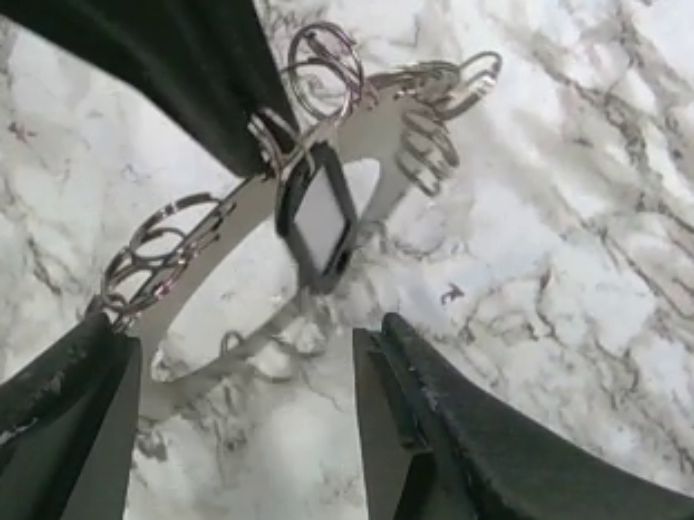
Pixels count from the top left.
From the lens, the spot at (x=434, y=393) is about 0.105 m away.
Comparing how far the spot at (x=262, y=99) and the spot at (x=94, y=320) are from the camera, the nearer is the spot at (x=94, y=320).
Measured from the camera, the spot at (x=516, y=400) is 0.312 m away.
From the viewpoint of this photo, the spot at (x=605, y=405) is 0.310 m away.
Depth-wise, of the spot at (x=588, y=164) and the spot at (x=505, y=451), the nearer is the spot at (x=505, y=451).
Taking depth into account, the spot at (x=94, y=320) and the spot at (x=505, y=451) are 0.075 m apart.
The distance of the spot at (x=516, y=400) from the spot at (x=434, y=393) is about 0.215 m.
